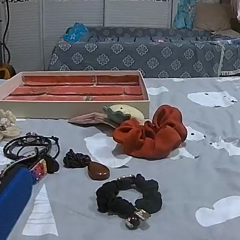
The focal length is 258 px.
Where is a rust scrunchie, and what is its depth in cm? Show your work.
Position in the image: (150, 134)
Endpoints: (121, 148), (183, 123)
Size in the image = sqrt((183 - 121)**2 + (148 - 123)**2) = 67 px
True size ~ 9.1 cm
Distance = focal length * true size / size in the image = 258 * 9.1 / 67 = 35.0 cm
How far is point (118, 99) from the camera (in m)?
0.564
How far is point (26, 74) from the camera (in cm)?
66.4
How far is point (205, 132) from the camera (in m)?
0.408
